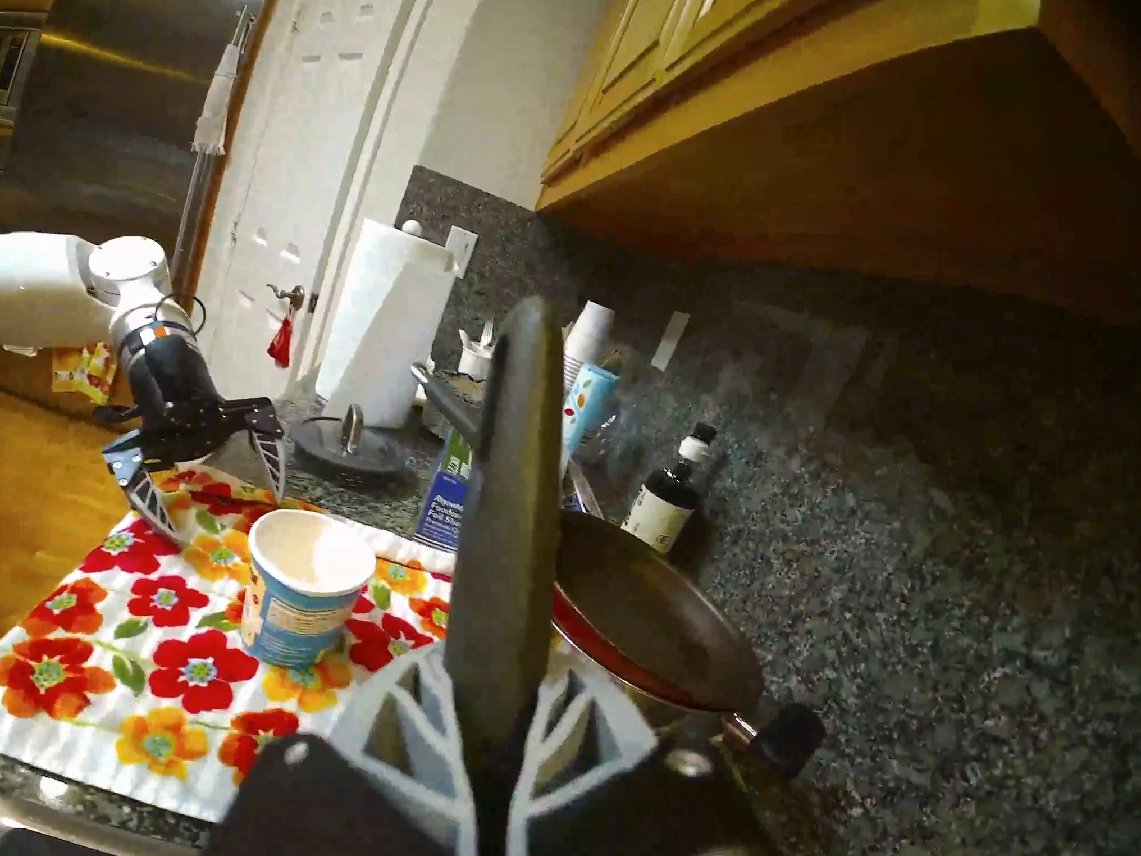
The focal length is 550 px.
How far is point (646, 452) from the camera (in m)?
0.963
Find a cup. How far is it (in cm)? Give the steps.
Location: (311, 565)
Opposite edges: (301, 666), (316, 512)
Size in the image = √((316 − 301)² + (666 − 512)²) = 155 px
Actual size ≈ 11.3 cm
Depth = focal length × actual size / size in the image = 550 × 11.3 / 155 = 40.1 cm
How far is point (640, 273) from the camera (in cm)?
130.1
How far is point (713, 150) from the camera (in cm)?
42.6
